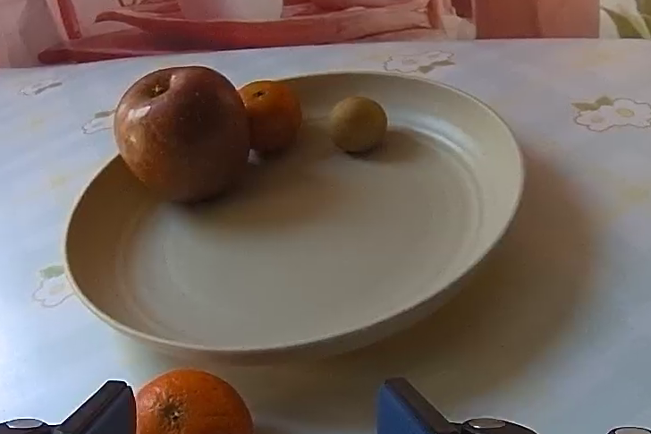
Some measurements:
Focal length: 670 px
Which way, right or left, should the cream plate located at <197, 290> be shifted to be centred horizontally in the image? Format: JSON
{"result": "right"}
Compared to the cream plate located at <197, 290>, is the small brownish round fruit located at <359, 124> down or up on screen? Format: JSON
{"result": "up"}
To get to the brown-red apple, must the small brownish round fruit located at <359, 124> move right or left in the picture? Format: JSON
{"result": "left"}
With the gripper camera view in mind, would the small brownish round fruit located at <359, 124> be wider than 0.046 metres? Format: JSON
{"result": false}
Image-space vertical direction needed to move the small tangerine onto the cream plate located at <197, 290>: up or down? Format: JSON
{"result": "down"}
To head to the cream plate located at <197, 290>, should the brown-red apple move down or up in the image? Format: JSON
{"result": "down"}
